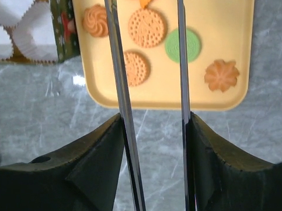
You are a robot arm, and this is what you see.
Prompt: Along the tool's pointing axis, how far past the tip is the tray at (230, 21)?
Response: Roughly 16.1 centimetres

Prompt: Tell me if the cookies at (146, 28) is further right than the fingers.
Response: Nope

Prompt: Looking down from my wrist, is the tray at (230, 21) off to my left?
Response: Nope

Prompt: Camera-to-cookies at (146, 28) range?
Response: Roughly 28.6 centimetres

